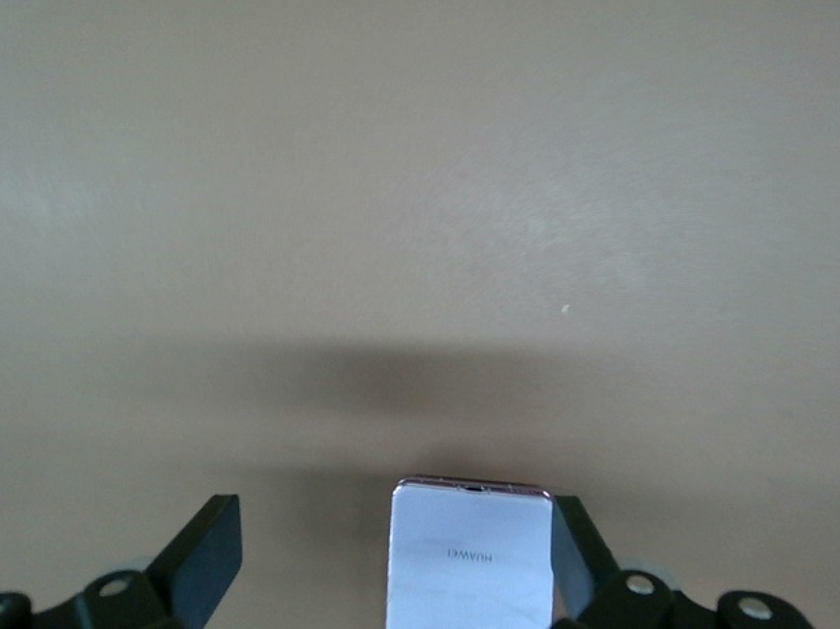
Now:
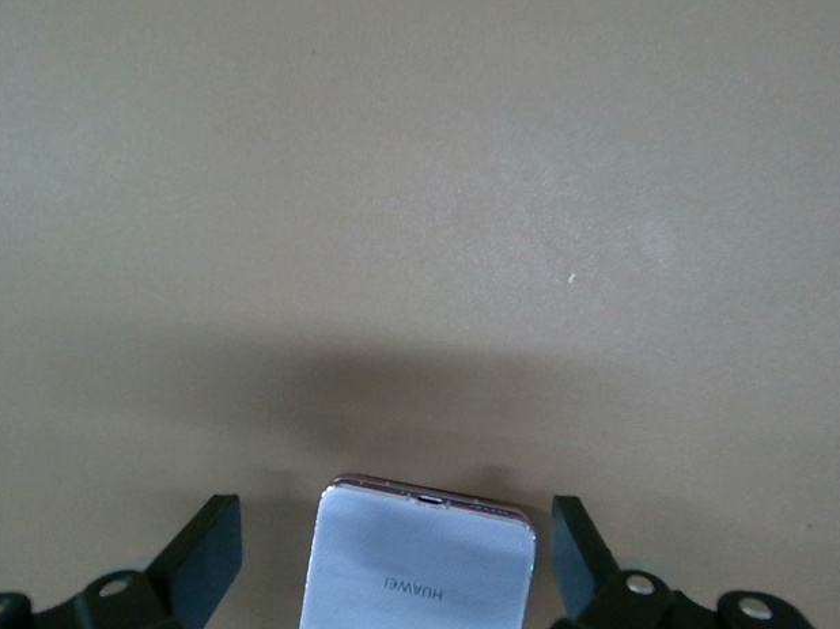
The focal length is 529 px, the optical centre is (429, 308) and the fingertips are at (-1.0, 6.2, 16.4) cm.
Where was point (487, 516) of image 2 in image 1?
[519, 497]
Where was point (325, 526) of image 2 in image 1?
[399, 515]
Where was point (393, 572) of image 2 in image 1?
[453, 545]
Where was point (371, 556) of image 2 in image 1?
[435, 534]
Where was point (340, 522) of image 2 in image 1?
[409, 512]
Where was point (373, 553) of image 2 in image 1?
[436, 532]
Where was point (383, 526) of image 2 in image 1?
[442, 511]
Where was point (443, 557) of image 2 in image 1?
[490, 530]
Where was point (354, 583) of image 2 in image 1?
[425, 556]
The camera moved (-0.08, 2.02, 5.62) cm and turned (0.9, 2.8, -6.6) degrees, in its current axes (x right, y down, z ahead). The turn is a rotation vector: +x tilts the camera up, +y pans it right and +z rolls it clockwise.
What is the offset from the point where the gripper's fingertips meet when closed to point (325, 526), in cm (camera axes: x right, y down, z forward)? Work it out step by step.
In image 1: (399, 515)
Lens distortion: small
Corrected for the turn = (399, 515) rotated by (-0.9, -2.8, 6.6) degrees = (348, 519)
Parallax in x = 348 - 325 = 23 px
Pixels from centre = 348 - 429 = -81 px
Depth = (focal length * move right - pixels from centre * move ahead) / parallax = (529 * (-0.08) - (-81) * 5.62) / 23 = (-42.32 - (-455.22)) / 23 = 412.9 / 23 = 18.0 cm
Right of the camera = (x - centre x) * depth / focal length = (325 - 429) * 18.0 / 529 = -3.5 cm
Down from the camera = (y - centre y) * depth / focal length = (526 - 308) * 18.0 / 529 = 7.4 cm
From the fingertips = (right, down, depth) - fingertips = (-3.5, 7.4, 18.0) - (-1.0, 6.2, 16.4) = (-2.5, 1.2, 1.6) cm
Between the fingers? maybe
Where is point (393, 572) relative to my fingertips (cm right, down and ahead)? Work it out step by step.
In image 1: (453, 545)
Lens distortion: small, but the shift is too small to rely on once the turn is undone
Depth by eye: about 17.3 cm
Right of the camera = (x - centre x) * depth / focal length = (393 - 429) * 17.3 / 529 = -1.2 cm
Down from the camera = (y - centre y) * depth / focal length = (572 - 308) * 17.3 / 529 = 8.6 cm
From the fingertips = (right, down, depth) - fingertips = (-1.2, 8.6, 17.3) - (-1.0, 6.2, 16.4) = (-0.2, 2.4, 0.9) cm
Between the fingers? no
